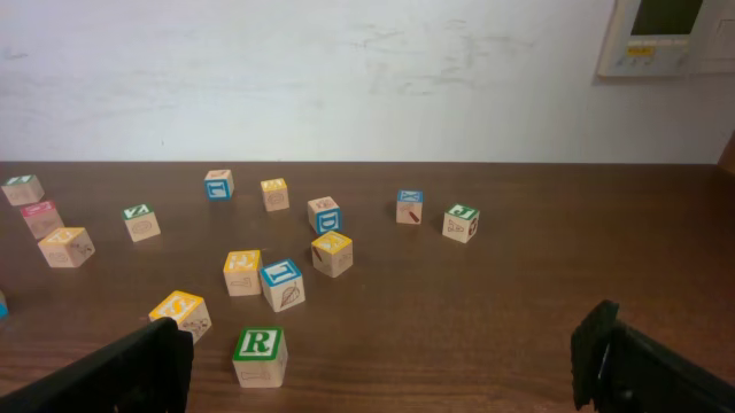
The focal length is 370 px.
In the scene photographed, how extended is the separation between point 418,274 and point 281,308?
0.14 m

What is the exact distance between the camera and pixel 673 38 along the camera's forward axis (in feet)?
1.72

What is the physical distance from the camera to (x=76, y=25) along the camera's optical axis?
21.12 inches

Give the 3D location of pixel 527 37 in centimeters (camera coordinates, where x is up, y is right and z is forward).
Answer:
(24.2, 23.5, 53.2)

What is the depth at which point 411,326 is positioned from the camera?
1.036 ft

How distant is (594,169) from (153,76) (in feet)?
2.34

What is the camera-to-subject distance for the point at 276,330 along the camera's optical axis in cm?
27.5

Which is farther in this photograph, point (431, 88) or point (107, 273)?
point (431, 88)

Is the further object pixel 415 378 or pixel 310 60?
pixel 310 60

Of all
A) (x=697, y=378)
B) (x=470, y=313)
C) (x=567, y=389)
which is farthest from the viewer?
(x=470, y=313)

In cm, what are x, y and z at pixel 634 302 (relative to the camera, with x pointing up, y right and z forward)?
(-8.9, 24.8, 33.9)

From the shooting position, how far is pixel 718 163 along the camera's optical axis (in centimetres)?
61.5

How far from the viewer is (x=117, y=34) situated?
0.54 meters

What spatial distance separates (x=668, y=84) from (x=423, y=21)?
15.34 inches

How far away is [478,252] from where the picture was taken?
40.6 centimetres

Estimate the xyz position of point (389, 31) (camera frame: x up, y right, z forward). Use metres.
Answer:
(0.249, 0.037, 0.533)

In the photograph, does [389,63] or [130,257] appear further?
[389,63]

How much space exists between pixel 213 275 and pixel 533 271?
326 mm

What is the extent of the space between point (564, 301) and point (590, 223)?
165 mm

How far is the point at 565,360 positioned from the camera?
285mm

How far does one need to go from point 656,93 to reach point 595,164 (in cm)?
13.2

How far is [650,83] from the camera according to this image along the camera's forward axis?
22.07 inches

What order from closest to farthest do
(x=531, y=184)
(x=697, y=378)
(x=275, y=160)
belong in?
(x=697, y=378), (x=531, y=184), (x=275, y=160)
